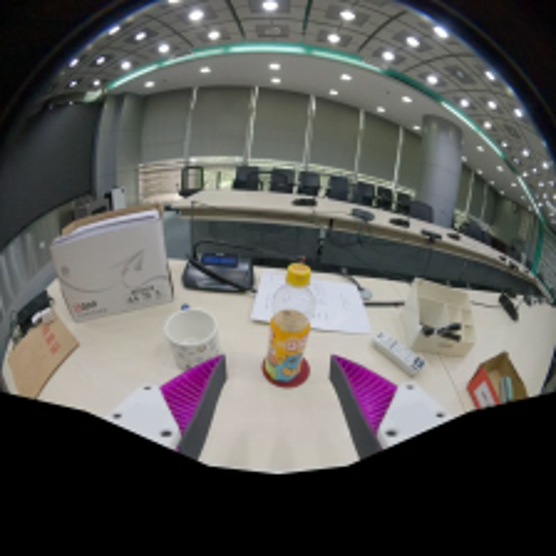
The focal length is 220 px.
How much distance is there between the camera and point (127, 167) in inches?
130.39

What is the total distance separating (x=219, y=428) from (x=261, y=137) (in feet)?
17.285

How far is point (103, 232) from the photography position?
335mm

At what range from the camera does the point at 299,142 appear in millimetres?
4417

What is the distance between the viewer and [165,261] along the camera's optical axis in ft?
1.496

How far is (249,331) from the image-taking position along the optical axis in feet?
1.523

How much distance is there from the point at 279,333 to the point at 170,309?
33.6 cm

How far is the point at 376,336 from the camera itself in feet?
1.470

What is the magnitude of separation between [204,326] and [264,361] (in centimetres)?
13.2

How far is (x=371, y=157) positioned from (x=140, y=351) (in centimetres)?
618.1

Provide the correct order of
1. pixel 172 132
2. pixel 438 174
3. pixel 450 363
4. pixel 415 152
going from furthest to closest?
pixel 415 152
pixel 172 132
pixel 438 174
pixel 450 363

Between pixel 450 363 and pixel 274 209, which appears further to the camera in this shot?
pixel 274 209

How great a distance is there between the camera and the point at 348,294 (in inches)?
24.14

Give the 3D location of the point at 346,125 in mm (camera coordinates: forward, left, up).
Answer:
(4251, -1708, 3818)

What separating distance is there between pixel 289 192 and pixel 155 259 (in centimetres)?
430.7

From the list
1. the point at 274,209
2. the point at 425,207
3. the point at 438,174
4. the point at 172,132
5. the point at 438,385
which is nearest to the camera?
the point at 438,385

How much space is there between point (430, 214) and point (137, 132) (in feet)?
20.025

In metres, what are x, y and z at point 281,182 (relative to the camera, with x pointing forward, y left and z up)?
(4.215, -0.072, 1.972)

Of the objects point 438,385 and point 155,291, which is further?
point 155,291

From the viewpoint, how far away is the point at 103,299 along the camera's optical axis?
1.291ft

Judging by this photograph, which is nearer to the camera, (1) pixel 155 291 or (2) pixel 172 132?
(1) pixel 155 291

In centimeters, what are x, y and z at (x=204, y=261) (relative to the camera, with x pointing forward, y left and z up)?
(61.9, 21.8, 4.6)

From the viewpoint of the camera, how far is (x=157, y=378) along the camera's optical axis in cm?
31.7
